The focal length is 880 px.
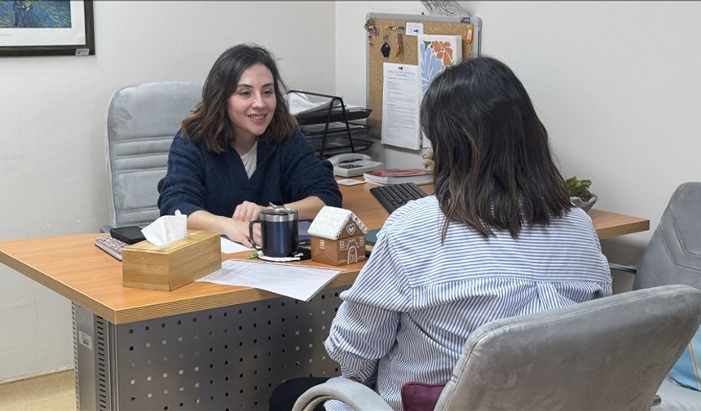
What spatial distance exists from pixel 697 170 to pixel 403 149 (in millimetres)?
1283

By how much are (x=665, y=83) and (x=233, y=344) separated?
147 centimetres

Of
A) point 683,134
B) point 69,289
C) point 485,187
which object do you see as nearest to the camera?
point 485,187

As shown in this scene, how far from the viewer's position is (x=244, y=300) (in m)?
1.94

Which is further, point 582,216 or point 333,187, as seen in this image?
point 333,187

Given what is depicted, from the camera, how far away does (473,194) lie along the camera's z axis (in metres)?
1.59

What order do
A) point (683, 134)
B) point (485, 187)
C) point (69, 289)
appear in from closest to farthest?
point (485, 187)
point (69, 289)
point (683, 134)

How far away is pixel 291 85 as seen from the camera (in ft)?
12.3

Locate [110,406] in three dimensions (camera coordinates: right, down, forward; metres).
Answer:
(-0.55, 0.46, 2.02)

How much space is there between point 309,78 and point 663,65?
1629mm

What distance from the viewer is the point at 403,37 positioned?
3.42 meters

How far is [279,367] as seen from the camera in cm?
227

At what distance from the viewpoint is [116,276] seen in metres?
2.04

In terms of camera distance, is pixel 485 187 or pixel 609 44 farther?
pixel 609 44

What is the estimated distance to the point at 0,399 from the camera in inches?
124

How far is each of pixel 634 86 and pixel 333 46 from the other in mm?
1531

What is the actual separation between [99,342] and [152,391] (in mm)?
167

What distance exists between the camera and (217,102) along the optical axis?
2600 millimetres

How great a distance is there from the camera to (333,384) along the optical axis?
161cm

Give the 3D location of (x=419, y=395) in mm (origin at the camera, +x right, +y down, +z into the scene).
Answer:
(118, 325, 1506)

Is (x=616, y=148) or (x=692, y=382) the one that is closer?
(x=692, y=382)

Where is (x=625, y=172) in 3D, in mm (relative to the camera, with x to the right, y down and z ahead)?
(860, -103, 2746)

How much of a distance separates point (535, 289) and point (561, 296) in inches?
2.5
